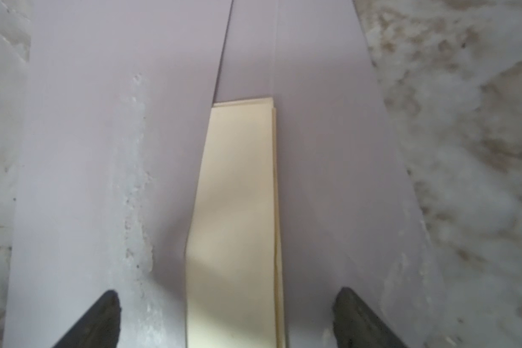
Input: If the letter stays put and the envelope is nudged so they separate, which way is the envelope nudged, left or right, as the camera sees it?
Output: Left
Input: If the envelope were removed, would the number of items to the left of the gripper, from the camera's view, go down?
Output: Yes
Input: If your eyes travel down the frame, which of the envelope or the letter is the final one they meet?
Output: The letter
